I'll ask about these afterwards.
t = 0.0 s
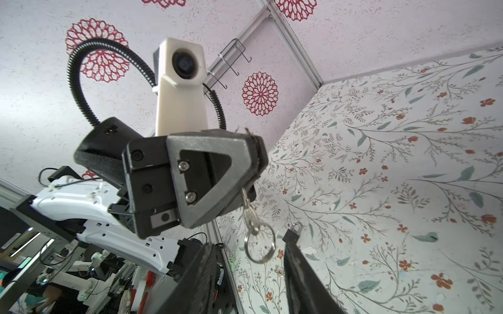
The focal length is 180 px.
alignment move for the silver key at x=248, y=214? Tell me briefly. Just 1 mm right and 13 mm up.
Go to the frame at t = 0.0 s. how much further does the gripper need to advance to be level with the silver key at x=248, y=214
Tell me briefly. Close to 13 mm.
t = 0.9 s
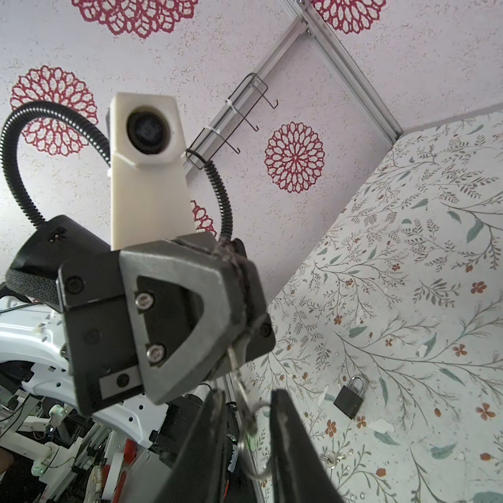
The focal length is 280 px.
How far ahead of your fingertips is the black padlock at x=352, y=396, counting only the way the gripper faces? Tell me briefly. Around 183 mm to go.
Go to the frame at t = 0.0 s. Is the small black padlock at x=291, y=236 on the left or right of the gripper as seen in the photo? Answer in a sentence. I'm going with right.
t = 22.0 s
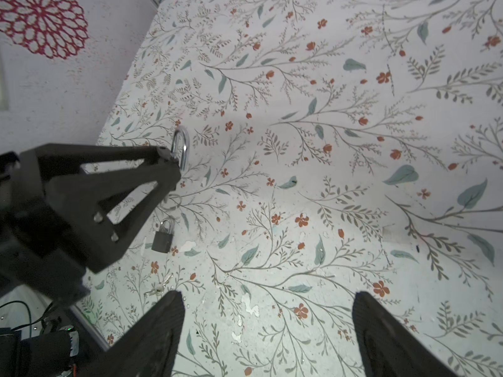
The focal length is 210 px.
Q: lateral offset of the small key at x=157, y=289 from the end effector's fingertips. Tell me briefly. Probably 172 mm left.
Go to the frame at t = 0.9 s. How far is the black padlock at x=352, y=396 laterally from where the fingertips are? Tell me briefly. Roughly 139 mm right.
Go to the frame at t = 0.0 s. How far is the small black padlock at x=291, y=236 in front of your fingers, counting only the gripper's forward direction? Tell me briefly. The small black padlock at x=291, y=236: 210 mm.
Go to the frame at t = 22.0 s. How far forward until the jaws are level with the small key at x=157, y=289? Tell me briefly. Around 164 mm forward.
